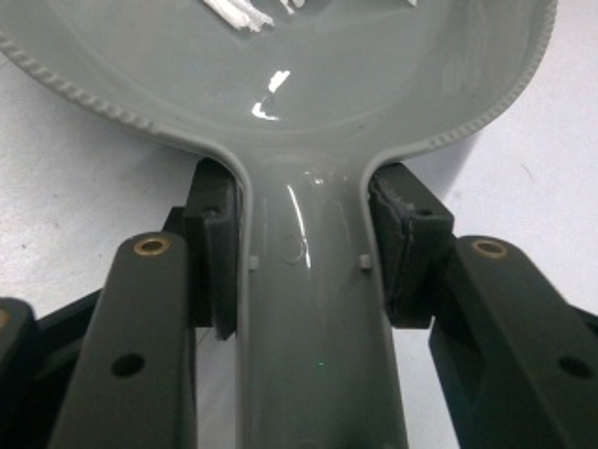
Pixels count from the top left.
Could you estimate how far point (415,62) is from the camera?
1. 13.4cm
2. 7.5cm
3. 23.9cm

1

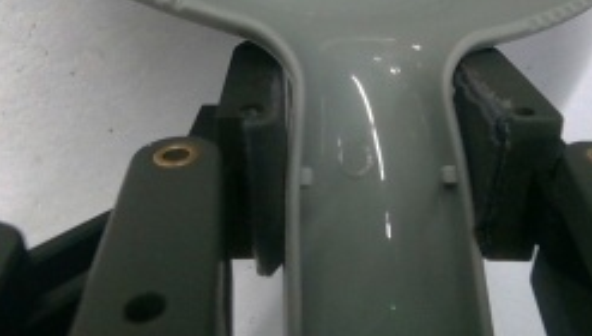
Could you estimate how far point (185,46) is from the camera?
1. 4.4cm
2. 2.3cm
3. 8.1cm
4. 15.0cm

4

